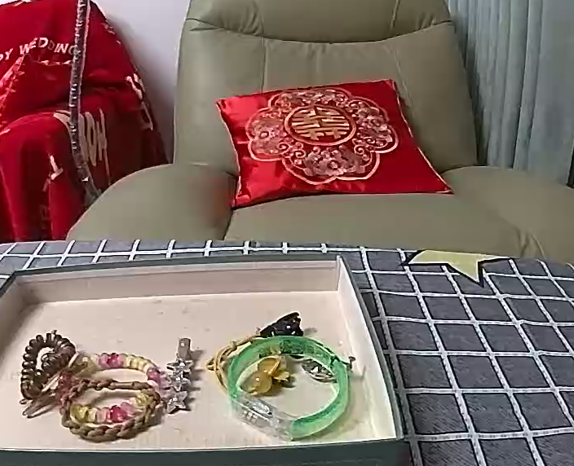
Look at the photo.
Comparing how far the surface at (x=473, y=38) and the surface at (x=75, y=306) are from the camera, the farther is the surface at (x=473, y=38).
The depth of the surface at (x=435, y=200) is 88.1cm.
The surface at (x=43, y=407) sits 28.6cm from the camera.
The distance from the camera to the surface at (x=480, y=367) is 33.4cm.
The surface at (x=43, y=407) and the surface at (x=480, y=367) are 30.6cm apart.
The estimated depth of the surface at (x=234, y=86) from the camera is 122.1cm.
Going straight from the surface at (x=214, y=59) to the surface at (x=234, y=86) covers 10.4cm.
